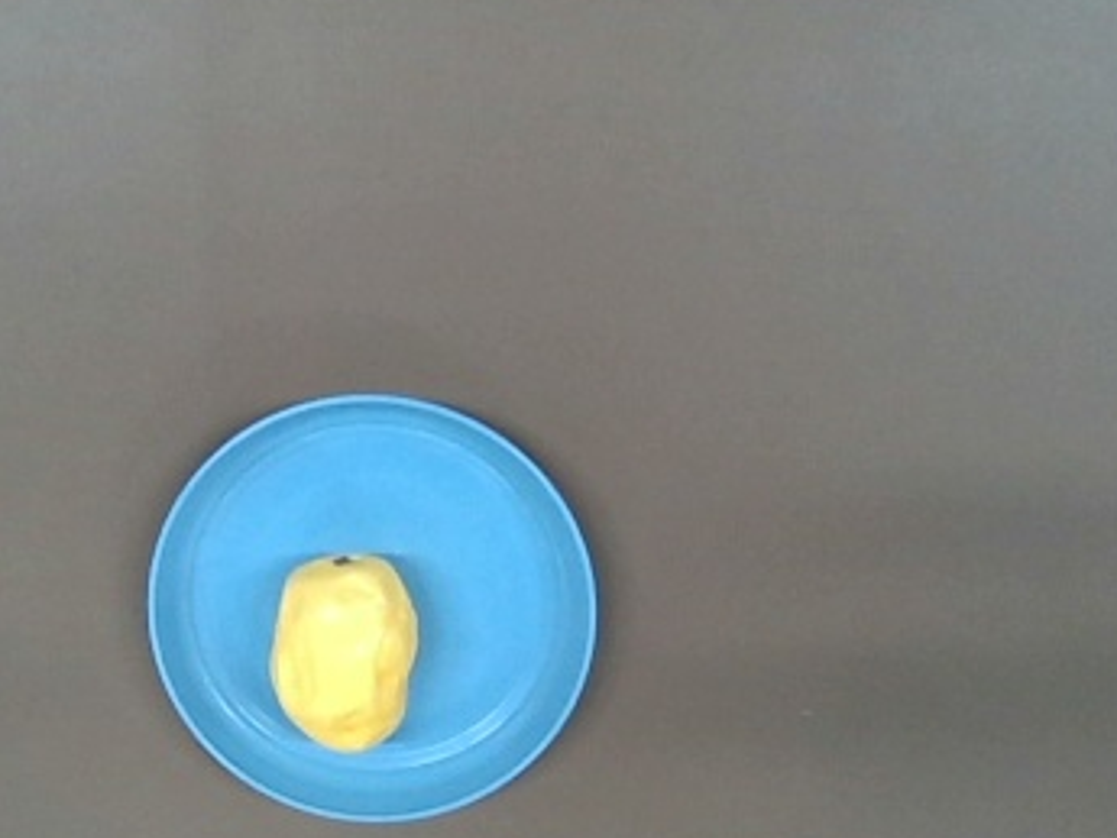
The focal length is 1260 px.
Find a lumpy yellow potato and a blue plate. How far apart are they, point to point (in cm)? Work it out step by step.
Lumpy yellow potato: pixel (348, 613), depth ~ 52.4 cm
Blue plate: pixel (390, 477), depth ~ 55.8 cm
Difference in the image plane ~ 5.9 cm
Depth difference = 55.8 - 52.4 = 3.4 cm
Straight-line distance = sqrt(difference in the image plane**2 + depth difference**2) = sqrt(5.9**2 + 3.4**2) = 6.8 cm
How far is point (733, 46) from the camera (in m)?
0.519
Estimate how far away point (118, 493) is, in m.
0.572
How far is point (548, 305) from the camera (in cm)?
54.5
